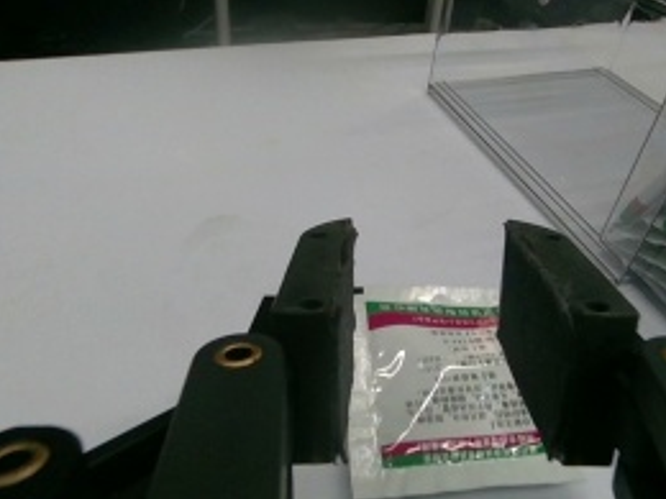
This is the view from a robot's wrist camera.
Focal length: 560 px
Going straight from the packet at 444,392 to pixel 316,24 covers one hundred ninety-seven centimetres.
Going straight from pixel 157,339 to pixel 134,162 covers eleven centimetres.
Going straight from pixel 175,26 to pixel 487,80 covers one hundred forty-five centimetres.
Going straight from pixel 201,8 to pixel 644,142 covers one hundred eighty-one centimetres.
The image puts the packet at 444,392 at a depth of nineteen centimetres.
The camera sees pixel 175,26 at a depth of one hundred fifty-four centimetres.
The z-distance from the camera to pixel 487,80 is twenty-nine centimetres.
